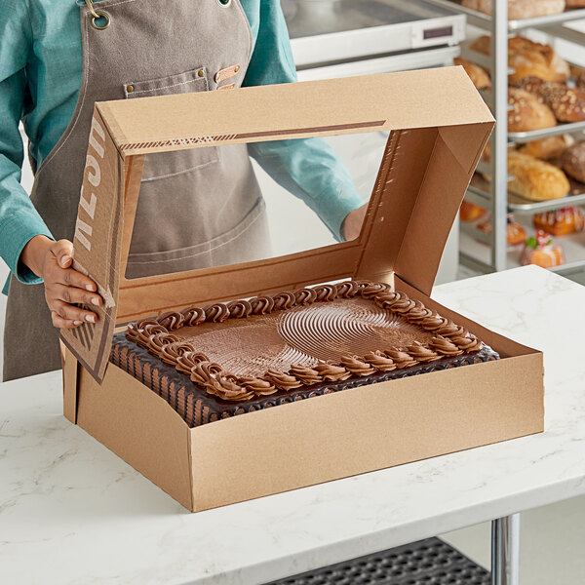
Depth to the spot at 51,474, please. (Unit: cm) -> The spot at 51,474 sits about 192.4 centimeters away.
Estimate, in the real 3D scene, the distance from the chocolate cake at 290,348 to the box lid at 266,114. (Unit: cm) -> About 33.9 centimeters.
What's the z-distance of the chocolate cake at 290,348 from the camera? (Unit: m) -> It's roughly 1.967 meters from the lens.
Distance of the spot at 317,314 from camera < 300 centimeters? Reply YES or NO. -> YES
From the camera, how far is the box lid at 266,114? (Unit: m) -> It's 1.788 meters away.
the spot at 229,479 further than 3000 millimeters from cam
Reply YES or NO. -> NO
